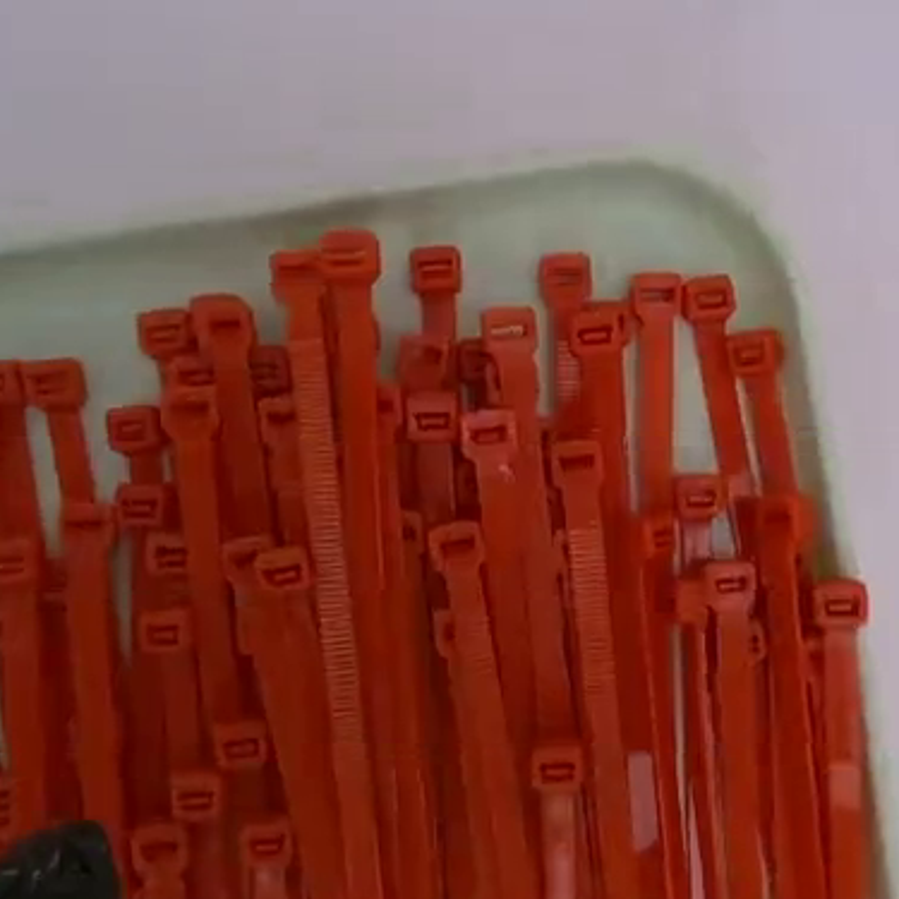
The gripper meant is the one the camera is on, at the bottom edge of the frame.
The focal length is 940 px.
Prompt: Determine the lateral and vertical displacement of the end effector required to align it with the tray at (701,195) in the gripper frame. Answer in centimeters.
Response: In the end effector's frame, pointing the fingers straight at the tray at (701,195) calls for a shift of 3.1 centimeters to the right and 5.1 centimeters up.

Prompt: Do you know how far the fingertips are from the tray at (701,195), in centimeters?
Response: The fingertips are 12.7 centimeters from the tray at (701,195).

